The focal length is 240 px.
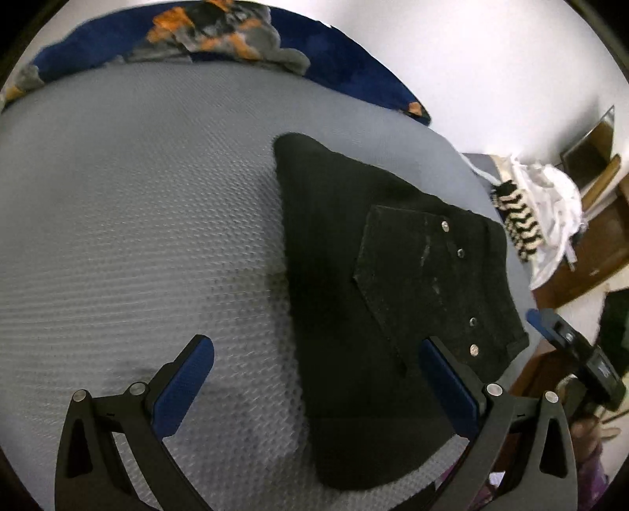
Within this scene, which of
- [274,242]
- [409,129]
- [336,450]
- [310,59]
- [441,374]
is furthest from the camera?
[409,129]

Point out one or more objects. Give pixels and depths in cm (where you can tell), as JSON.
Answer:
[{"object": "grey mesh mattress", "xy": [137, 219]}, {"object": "black pants", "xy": [362, 298], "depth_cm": 13.1}]

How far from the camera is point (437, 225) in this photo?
186 mm

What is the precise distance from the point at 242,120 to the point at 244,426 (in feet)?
0.924

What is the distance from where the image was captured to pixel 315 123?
282 mm

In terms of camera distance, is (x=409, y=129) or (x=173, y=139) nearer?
(x=173, y=139)

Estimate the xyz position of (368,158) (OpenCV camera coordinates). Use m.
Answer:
(0.070, -0.141, 0.295)

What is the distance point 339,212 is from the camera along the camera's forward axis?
14.4 centimetres

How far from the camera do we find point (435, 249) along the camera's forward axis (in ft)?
0.573

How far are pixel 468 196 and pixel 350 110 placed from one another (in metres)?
0.291

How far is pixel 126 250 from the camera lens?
0.414 feet

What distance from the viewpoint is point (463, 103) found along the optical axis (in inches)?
20.28

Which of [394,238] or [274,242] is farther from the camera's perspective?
[274,242]

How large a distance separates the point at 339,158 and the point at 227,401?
6.83 inches

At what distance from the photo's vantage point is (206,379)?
11.8 cm

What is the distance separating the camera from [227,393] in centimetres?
11.9

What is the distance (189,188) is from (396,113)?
0.496 metres

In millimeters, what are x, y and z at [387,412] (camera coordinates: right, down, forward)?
(41, 84, 117)
